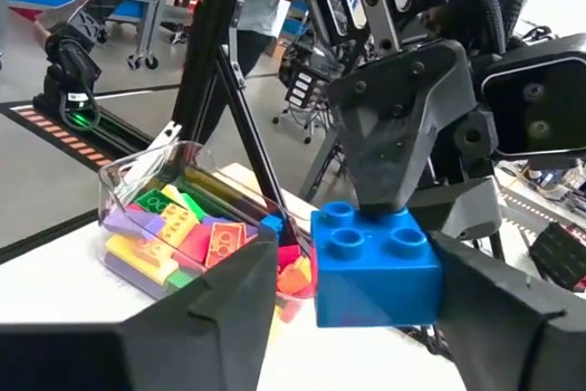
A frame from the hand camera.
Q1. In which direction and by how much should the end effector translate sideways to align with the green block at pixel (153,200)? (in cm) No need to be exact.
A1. 22 centimetres to the left

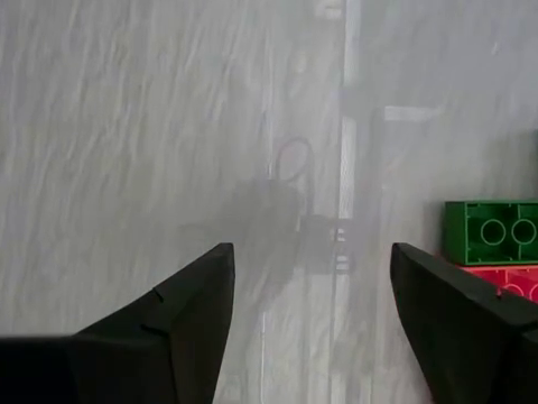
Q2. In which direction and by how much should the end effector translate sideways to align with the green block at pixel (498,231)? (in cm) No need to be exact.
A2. 10 centimetres to the right

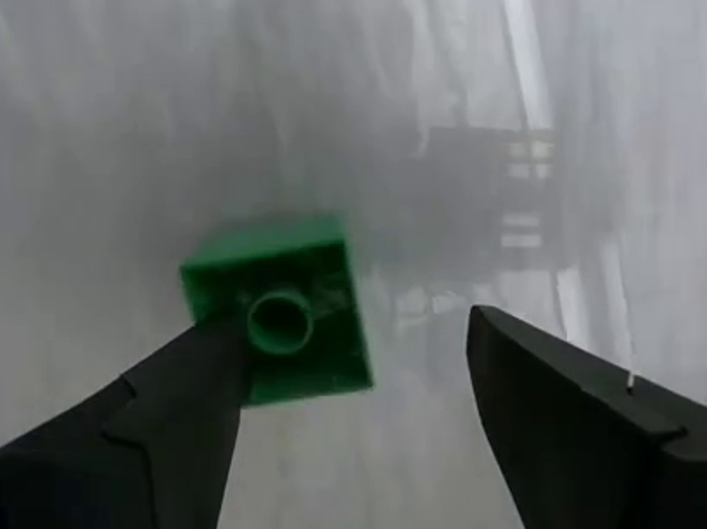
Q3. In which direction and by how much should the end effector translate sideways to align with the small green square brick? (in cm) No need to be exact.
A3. 2 centimetres to the left

